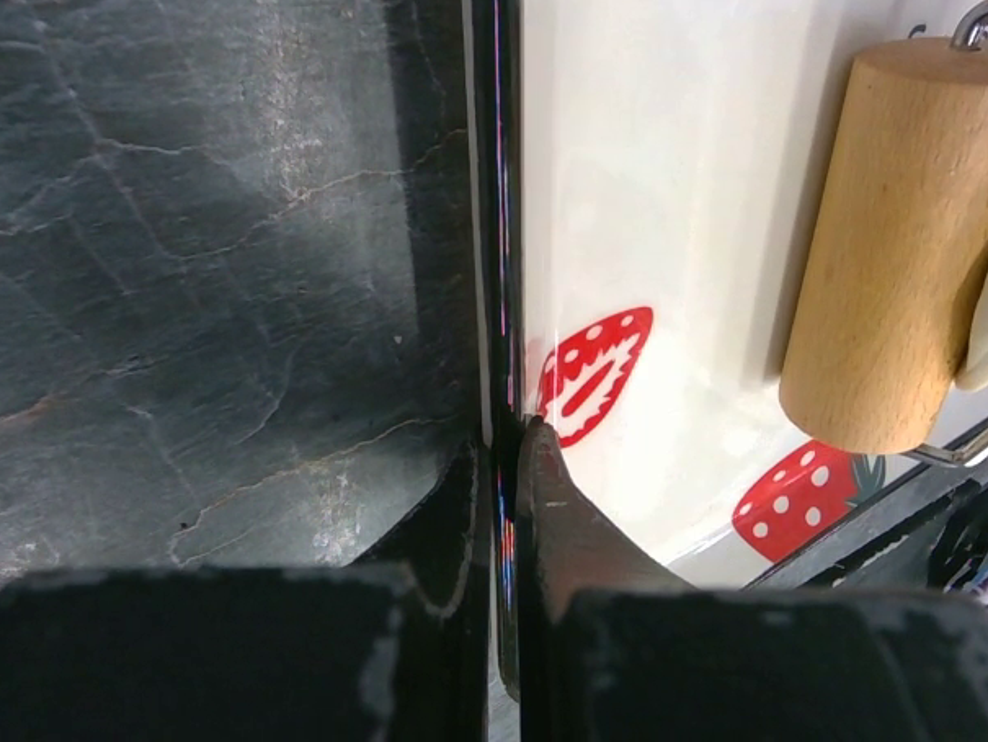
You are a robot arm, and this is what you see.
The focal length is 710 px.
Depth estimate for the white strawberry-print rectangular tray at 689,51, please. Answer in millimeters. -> About 129 mm
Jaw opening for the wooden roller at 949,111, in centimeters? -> About 4 cm
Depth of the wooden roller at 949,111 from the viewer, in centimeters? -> About 14 cm
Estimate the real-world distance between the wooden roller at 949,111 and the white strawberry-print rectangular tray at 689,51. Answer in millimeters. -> About 54 mm
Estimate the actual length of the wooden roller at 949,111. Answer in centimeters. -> About 10 cm
